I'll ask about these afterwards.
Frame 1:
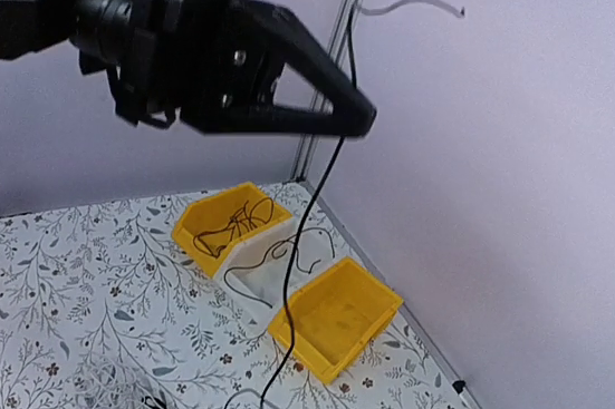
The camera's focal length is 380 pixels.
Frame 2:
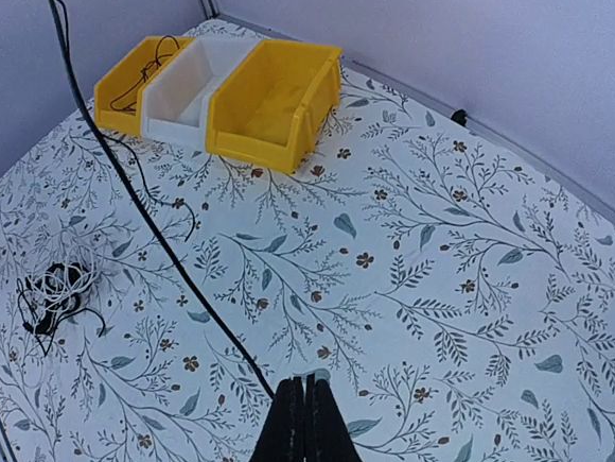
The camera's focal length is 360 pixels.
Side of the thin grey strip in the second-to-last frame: right.
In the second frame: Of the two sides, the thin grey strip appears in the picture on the right.
